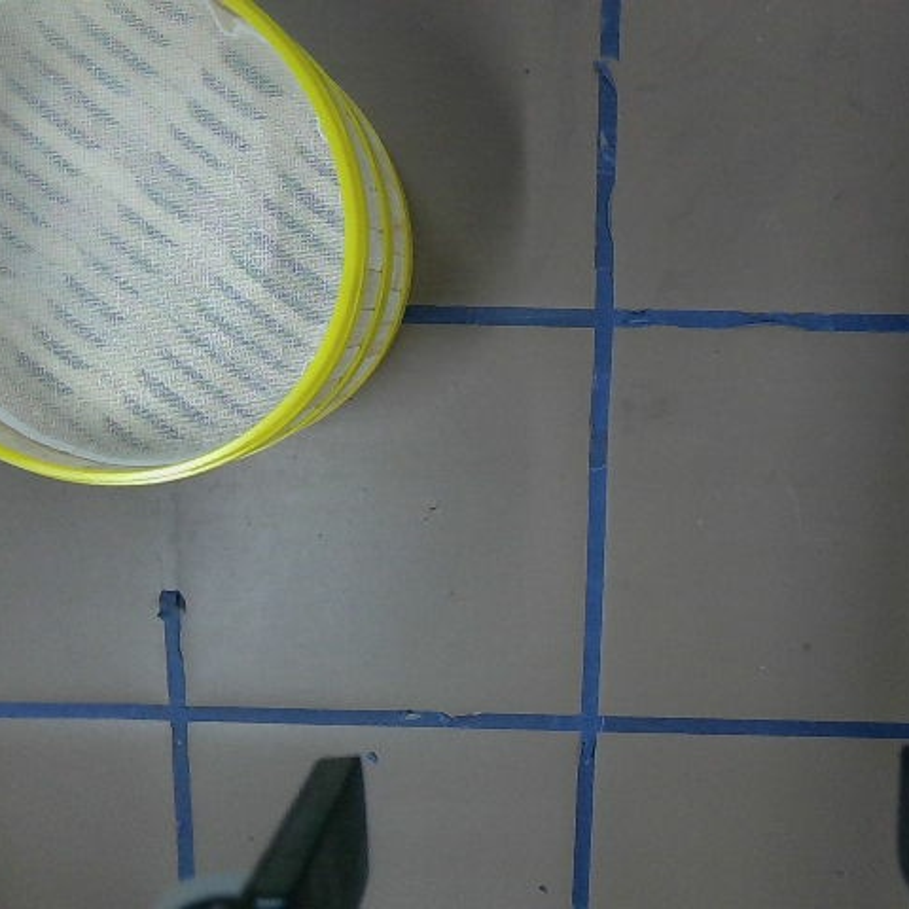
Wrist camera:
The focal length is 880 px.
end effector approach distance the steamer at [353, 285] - 211 mm
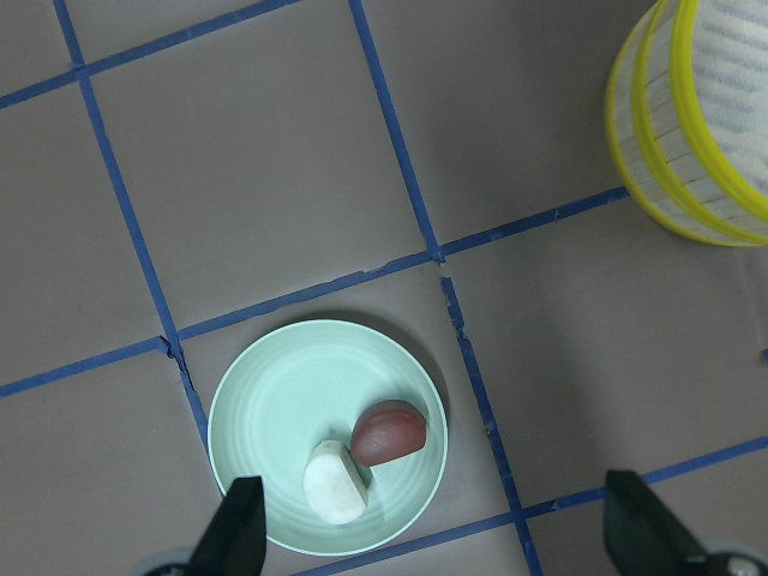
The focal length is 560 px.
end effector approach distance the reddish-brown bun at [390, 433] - 278 mm
